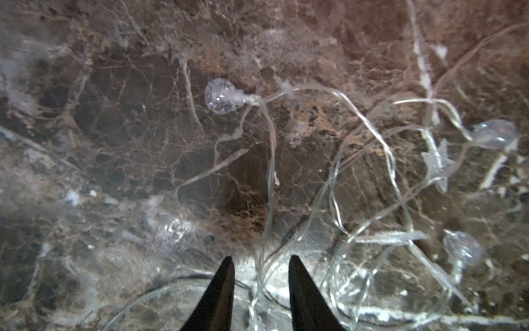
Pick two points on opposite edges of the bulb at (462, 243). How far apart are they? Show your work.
Actual size ~ 2.2 cm
Endpoints: (461, 231), (465, 264)
Size in the image = sqrt((465 - 461)**2 + (264 - 231)**2) = 33 px
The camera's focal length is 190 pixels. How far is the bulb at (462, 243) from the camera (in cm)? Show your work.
Depth = focal length * actual size / size in the image = 190 * 2.2 / 33 = 12.7 cm
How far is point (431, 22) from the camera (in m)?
0.113
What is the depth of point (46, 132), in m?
0.100
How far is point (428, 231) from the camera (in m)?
0.123
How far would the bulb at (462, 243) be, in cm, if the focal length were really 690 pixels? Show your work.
Depth = focal length * actual size / size in the image = 690 * 2.2 / 33 = 46.0 cm
